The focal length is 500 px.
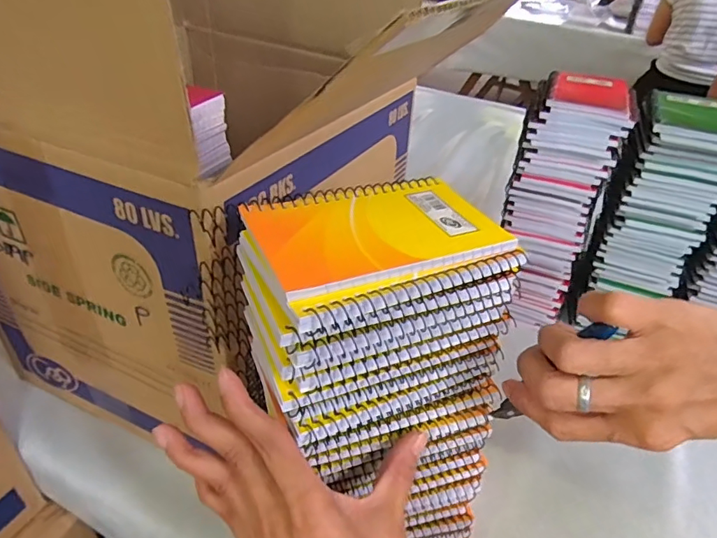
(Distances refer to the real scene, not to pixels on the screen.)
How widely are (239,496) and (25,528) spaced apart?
0.363 meters

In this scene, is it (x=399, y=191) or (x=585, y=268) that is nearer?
(x=399, y=191)

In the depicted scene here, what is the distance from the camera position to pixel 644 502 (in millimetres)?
440

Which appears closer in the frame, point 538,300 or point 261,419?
point 261,419

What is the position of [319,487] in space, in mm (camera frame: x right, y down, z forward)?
(-19, 109, 248)

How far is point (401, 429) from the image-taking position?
0.293 meters

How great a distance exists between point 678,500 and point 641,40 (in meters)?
2.385

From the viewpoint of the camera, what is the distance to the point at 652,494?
446 mm

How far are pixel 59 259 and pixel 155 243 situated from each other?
11.1 centimetres

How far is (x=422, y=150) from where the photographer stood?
1.510 metres

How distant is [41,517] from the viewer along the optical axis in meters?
0.504

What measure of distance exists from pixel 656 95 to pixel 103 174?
0.559m

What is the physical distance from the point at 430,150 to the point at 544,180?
1011mm

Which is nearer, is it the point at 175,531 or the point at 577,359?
the point at 577,359

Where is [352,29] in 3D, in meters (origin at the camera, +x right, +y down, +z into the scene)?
(-0.005, -0.246, 0.510)

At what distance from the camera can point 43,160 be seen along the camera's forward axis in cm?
30.8

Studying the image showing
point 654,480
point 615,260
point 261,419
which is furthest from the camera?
point 615,260

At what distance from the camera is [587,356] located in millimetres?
233

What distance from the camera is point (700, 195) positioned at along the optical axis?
1.564ft

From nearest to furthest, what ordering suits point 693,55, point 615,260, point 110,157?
point 110,157, point 615,260, point 693,55

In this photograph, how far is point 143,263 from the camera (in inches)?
12.52

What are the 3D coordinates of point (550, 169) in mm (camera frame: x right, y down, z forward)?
(209, -108, 524)

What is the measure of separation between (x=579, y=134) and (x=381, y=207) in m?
0.313
